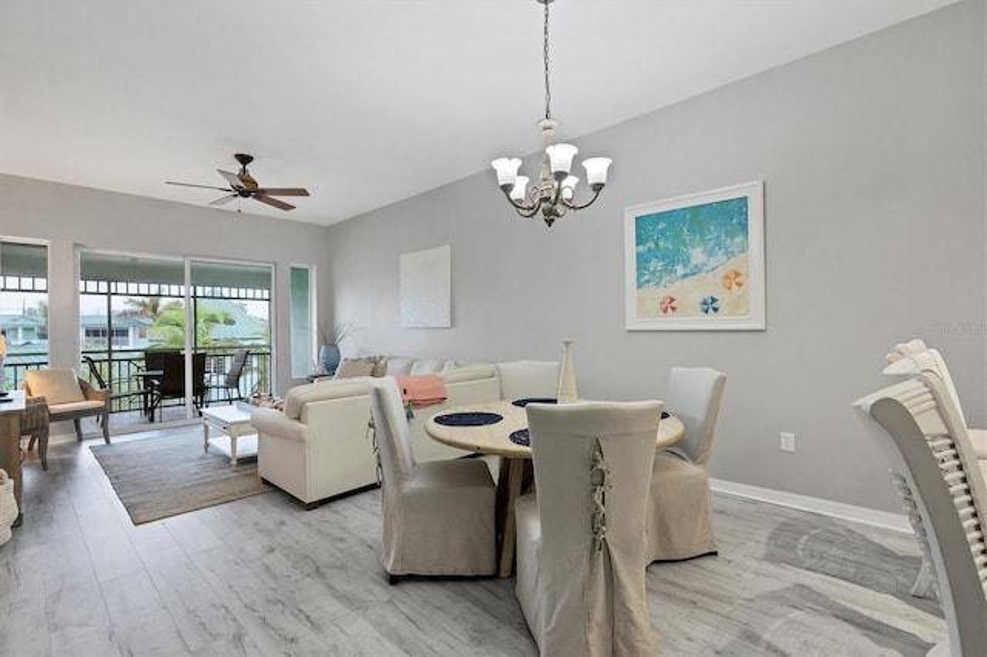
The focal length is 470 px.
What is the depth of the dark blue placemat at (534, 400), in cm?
300.8
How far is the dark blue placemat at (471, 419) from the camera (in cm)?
243.0
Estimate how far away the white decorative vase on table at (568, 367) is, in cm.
258.0
